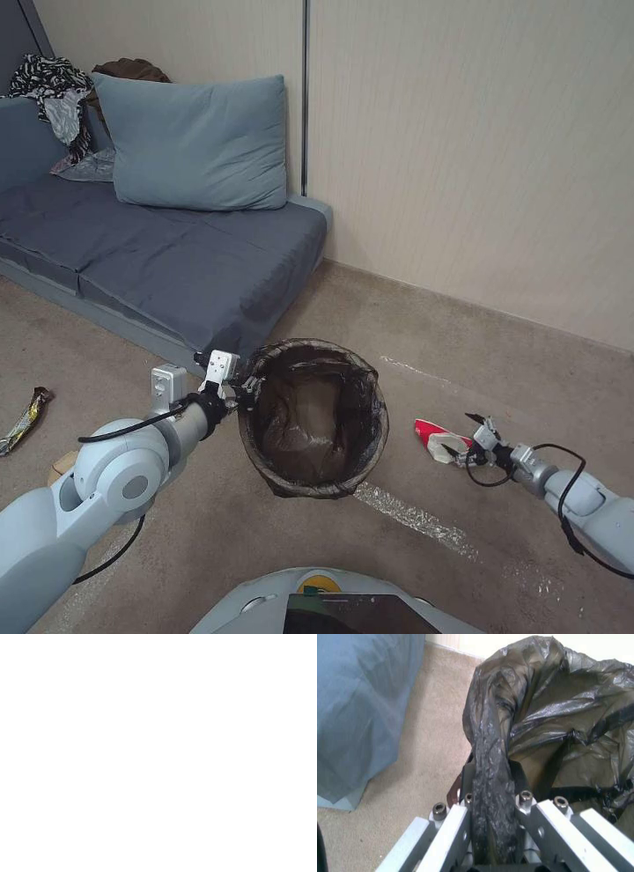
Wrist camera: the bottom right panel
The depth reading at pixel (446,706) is 26.3 inches.
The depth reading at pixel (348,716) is 10.3 inches.
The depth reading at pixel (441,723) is 24.6 inches.
